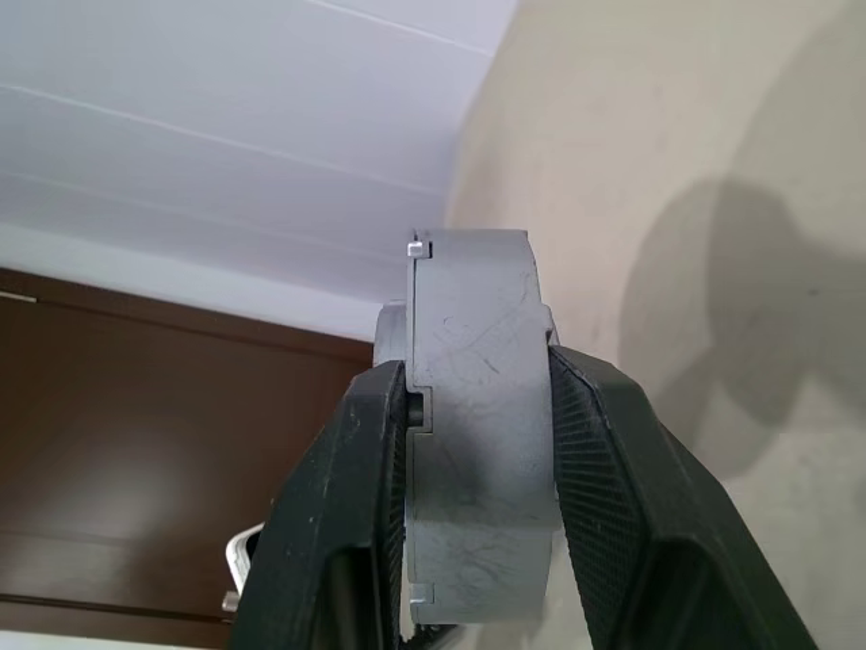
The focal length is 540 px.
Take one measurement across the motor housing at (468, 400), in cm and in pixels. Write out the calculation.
Real size ≈ 7.6 cm
Edge pixels: (463, 231), (475, 622)
Size in the image = √((475 - 463)² + (622 - 231)²) = 391 px
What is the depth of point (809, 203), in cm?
14.5
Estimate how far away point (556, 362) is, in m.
0.088
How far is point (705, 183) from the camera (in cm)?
19.2
